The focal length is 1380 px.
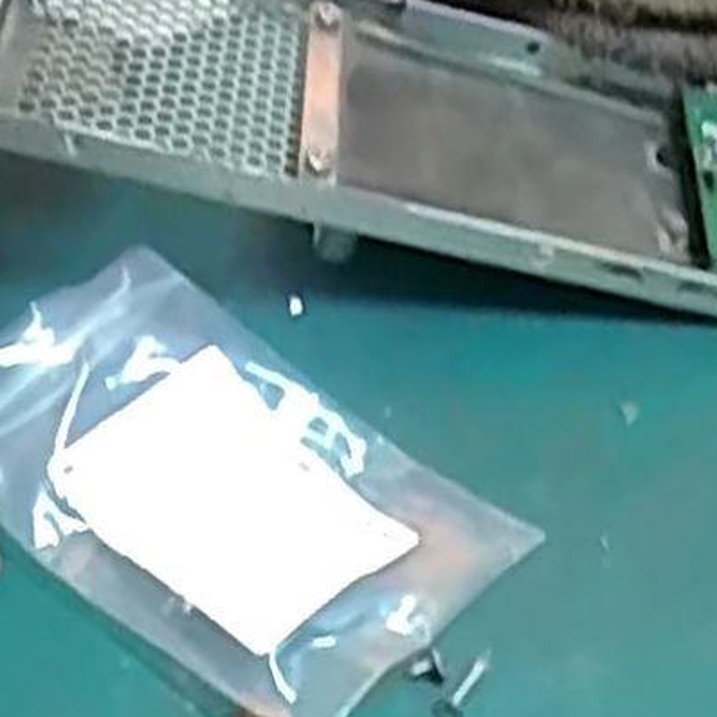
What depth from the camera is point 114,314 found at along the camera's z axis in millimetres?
322

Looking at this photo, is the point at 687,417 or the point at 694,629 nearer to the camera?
the point at 694,629

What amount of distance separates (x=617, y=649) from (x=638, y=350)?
0.087 meters

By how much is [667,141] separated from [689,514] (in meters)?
0.119

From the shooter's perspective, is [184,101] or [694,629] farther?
[184,101]

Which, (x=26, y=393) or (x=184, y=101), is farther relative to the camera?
(x=184, y=101)

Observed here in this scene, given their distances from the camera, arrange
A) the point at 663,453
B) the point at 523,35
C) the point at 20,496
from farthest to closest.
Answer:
the point at 523,35
the point at 663,453
the point at 20,496

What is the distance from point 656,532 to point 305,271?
0.110 m

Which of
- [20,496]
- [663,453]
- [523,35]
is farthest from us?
[523,35]

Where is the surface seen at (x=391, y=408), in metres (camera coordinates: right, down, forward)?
(0.008, 0.012, 0.330)

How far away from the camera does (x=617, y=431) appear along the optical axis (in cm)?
32.9

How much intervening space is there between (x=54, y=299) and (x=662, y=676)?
157mm

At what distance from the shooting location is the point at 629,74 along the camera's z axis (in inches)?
15.53

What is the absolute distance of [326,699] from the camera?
26.0 centimetres

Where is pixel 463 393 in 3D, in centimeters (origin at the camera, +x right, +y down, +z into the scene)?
(2.5, 0.9, 33.4)

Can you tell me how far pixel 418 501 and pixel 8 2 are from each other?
0.160 m

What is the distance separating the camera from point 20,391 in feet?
1.006

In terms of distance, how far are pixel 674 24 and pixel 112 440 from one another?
0.196 meters

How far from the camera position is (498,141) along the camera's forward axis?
14.46 inches

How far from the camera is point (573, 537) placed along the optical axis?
0.307 m

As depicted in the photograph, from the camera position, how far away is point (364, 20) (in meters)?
0.380

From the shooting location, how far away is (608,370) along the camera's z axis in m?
0.341

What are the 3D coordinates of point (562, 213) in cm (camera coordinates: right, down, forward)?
(5.1, -3.6, 35.6)
